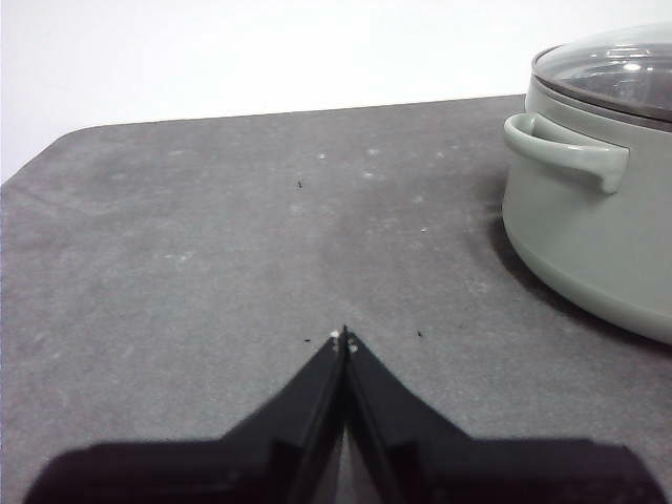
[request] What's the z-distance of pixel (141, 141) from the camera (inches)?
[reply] 26.3
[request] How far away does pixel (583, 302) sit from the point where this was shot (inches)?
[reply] 11.7
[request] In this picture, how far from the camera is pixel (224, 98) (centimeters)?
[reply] 73.6
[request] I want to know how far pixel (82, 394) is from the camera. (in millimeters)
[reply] 280
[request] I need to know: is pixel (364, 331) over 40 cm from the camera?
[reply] nope
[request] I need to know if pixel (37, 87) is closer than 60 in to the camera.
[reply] yep
